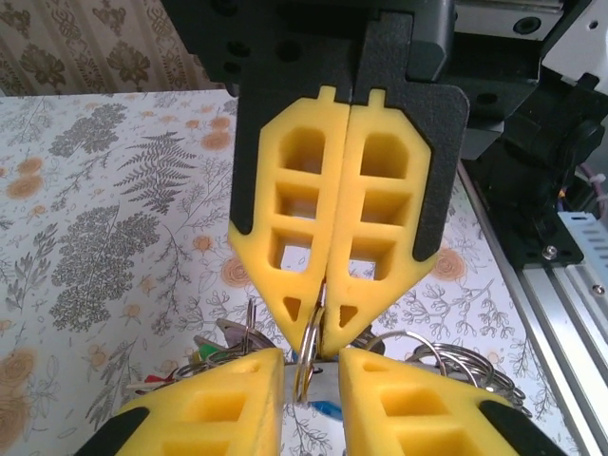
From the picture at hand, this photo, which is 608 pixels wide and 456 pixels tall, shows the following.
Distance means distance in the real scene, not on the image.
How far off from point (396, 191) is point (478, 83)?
0.159 ft

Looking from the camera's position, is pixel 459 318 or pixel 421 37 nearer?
pixel 421 37

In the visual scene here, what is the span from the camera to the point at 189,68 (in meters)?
0.617

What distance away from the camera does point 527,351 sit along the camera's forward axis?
1.017 feet

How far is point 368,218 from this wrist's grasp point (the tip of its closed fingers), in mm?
41

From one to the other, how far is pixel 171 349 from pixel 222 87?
17.91 inches

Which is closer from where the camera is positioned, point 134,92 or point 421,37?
point 421,37

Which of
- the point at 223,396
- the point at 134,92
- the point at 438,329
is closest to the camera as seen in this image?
the point at 223,396

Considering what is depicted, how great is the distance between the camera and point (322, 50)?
8.9cm

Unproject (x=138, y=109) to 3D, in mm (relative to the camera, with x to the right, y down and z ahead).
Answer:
(-256, -180, 556)

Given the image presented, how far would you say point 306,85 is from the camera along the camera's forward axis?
88 millimetres

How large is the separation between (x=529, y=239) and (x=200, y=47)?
0.381 metres

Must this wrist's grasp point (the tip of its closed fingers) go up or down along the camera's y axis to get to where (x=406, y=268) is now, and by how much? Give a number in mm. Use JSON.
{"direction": "up", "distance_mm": 25}

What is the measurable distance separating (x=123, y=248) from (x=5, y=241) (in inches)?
5.18

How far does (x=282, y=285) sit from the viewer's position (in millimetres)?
93

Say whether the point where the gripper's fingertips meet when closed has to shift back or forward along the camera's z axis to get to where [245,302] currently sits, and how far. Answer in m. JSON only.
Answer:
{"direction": "forward", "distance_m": 0.251}

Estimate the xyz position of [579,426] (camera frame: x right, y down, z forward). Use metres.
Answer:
(0.202, 0.147, 0.273)

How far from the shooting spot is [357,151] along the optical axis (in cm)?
8.8

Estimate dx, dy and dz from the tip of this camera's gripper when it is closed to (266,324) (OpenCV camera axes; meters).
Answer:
(-0.038, 0.051, 0.236)

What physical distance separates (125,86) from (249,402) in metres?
0.706

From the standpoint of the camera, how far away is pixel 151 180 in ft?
1.493

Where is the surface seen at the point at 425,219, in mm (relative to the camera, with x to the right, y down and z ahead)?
(28, -2, 88)

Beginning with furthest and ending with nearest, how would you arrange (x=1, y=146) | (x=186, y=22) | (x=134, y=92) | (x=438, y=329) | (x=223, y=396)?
(x=134, y=92), (x=1, y=146), (x=438, y=329), (x=186, y=22), (x=223, y=396)

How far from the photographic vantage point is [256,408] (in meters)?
0.065

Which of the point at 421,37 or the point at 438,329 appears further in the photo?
the point at 438,329

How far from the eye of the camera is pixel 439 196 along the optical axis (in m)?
0.088

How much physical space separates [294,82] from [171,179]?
1.319 feet
